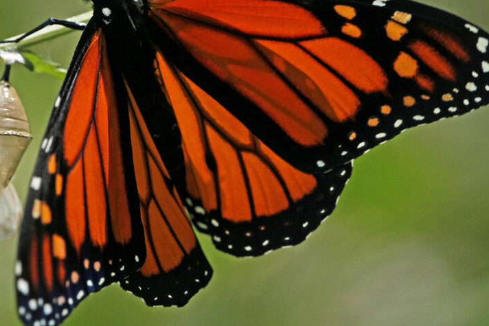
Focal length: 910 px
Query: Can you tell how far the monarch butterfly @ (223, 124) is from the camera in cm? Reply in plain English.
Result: Roughly 12.8 centimeters from the viewpoint.
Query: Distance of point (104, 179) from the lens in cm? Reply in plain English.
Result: Close to 11.5 centimeters.
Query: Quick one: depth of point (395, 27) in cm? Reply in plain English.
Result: Point (395, 27) sits about 11.7 centimeters away.
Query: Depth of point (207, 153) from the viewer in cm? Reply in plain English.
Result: Roughly 12.9 centimeters from the viewpoint.
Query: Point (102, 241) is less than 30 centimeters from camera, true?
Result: yes
